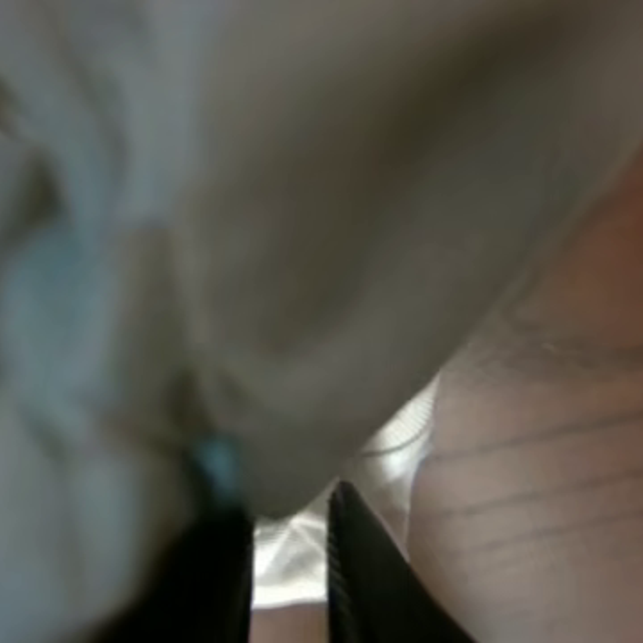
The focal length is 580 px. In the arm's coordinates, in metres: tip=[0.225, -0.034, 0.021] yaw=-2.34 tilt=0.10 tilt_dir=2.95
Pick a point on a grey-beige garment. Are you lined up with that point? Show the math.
Grey-beige garment: pixel (127, 225)
Spot straight below the gripper: (283, 408)
Gap right in the picture ≈ -0.028 m
Gap up in the picture ≈ 0.041 m
Picture right, in the arm's axes = (cos(yaw), sin(yaw)) = (cos(-2.34), sin(-2.34)) = (-0.696, -0.718)
Picture up, in the arm's axes = (-sin(yaw), cos(yaw)) = (0.718, -0.696)
Move = gap right × picture right + gap up × picture up = -0.028 × (-0.696, -0.718) + 0.041 × (0.718, -0.696) = (0.049, -0.008) m
Target = tip + move = (0.225, -0.034) + (0.049, -0.008) = (0.274, -0.042) m
Distance to move = √(0.049² + (-0.008)²) = 0.050 m
Lined up (within 0.02 m)? 0.050 ≥ 0.02, so no
